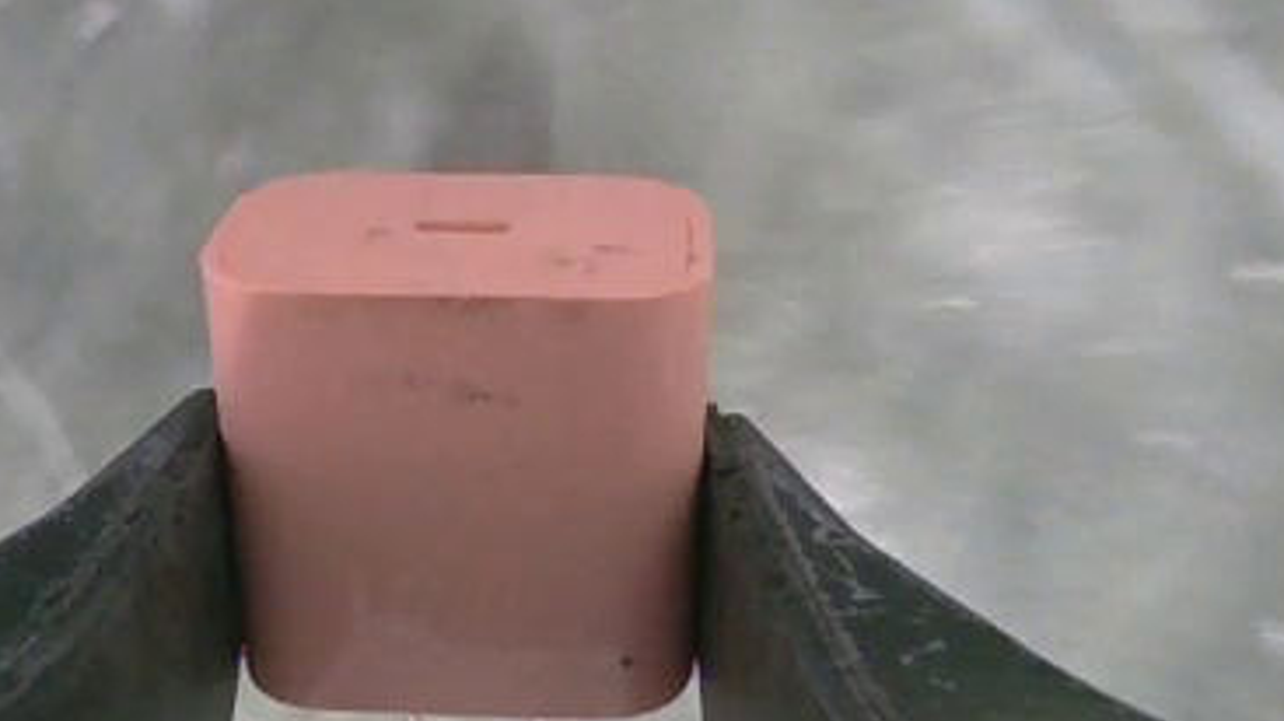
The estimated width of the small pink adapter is 39 mm.
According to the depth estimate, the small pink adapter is 117 mm from the camera.
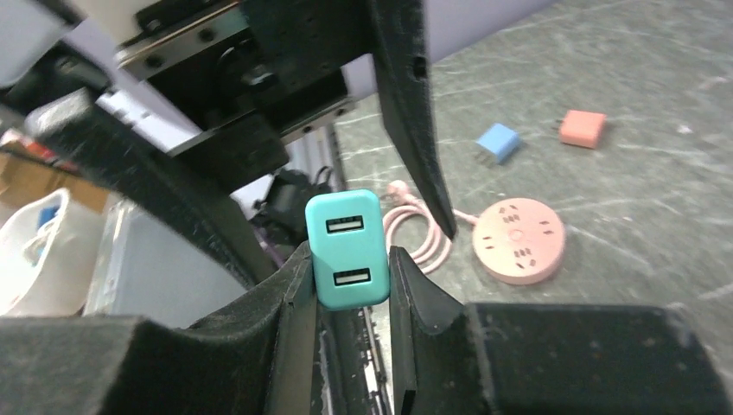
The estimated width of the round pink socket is 99 mm.
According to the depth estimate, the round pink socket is 438 mm from the camera.
